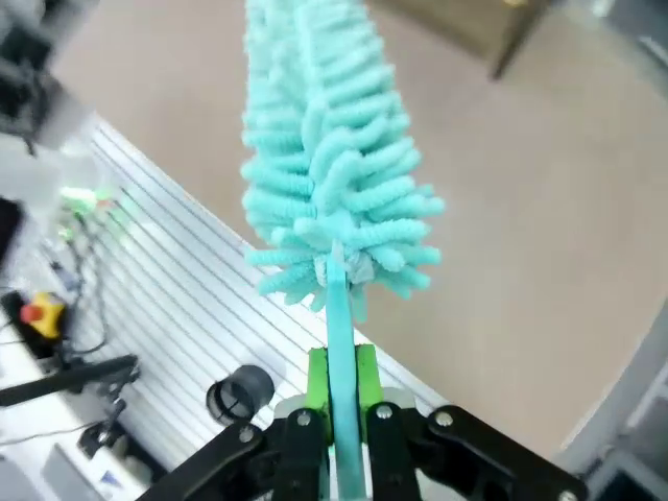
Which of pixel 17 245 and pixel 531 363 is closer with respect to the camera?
pixel 531 363

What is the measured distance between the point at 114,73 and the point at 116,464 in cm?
71.9

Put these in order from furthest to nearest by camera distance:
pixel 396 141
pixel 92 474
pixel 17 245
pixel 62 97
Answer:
pixel 62 97 > pixel 17 245 > pixel 92 474 > pixel 396 141

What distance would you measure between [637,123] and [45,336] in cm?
120.1

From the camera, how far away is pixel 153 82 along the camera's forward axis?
0.523 m

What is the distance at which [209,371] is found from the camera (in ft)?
2.091

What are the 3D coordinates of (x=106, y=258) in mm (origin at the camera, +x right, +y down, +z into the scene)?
(-470, 2, 679)

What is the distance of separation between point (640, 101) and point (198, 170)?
2.245 feet

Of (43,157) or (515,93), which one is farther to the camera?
(43,157)

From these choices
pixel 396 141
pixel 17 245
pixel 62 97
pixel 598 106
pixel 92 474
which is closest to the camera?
pixel 396 141

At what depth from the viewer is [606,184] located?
0.419 meters

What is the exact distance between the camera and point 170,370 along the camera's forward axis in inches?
25.53

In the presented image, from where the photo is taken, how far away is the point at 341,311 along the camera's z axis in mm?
131

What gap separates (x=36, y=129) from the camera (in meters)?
1.610

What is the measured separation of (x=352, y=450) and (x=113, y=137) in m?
0.822

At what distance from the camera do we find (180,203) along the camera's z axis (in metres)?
0.658

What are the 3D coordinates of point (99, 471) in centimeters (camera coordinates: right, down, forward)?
(-45.3, 41.2, 54.0)

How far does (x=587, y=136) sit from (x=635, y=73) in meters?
0.180

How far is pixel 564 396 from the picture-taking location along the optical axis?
1.380 ft

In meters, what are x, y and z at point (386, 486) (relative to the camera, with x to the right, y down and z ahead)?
(0.012, 0.052, 0.074)

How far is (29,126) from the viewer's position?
160.5 cm

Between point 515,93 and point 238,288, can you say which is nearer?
point 515,93

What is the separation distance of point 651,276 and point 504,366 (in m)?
0.266
